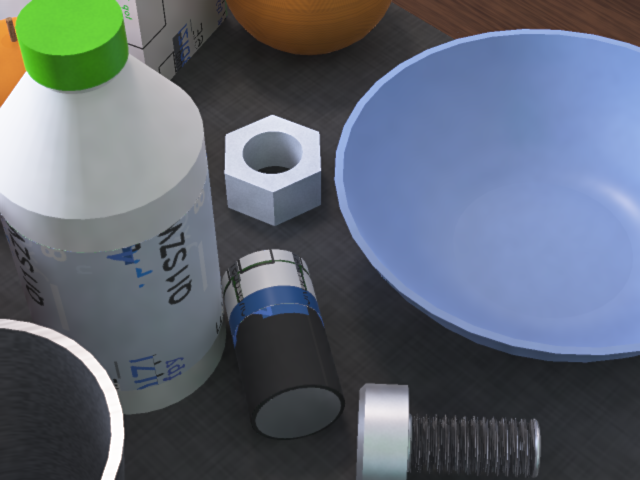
need distance the bowl at (506, 190) to the battery at (281, 346)
(in inches) Number only. 5.4
Range to the battery at (281, 346)? (in inches) Number only. 15.9
between the spot at (275, 410) and the nut at (268, 151) which is further from camera nut at (268, 151)
Distance of the bowl at (506, 190) from the lens? (in inches) Number only. 19.3
Of the spot at (23, 385) and the spot at (558, 334), is the latter farther from the camera? yes
Camera distance of the bolt at (437, 442)? (in inches) Number only. 15.3
